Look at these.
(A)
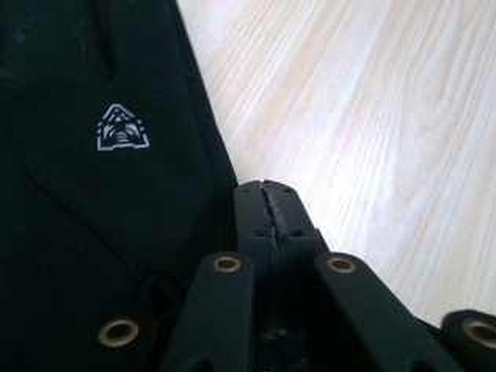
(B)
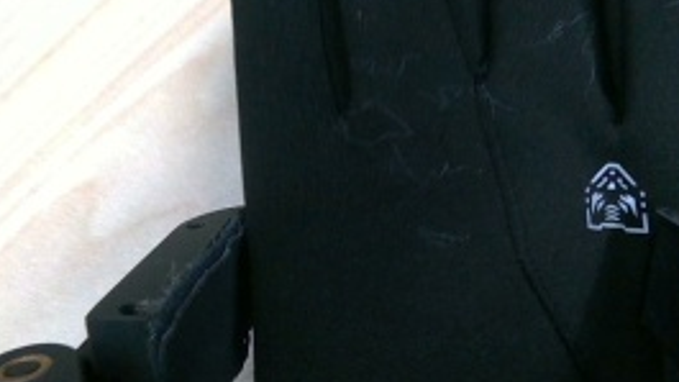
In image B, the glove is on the right.
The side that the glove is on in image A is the left.
